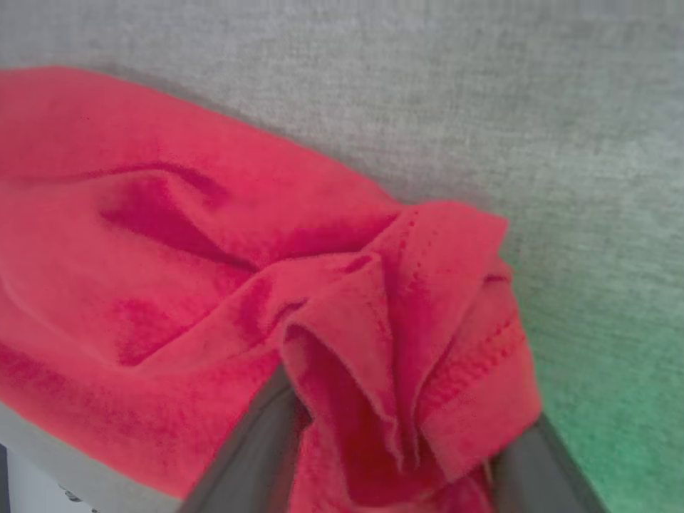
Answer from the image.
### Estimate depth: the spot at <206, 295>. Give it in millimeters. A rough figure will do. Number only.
106

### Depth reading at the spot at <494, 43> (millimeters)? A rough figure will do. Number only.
74

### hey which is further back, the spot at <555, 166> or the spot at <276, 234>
spot at <276, 234>

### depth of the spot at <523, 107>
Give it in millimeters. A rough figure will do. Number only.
73

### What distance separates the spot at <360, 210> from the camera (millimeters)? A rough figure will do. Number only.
86

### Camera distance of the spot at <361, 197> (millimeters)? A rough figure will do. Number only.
87

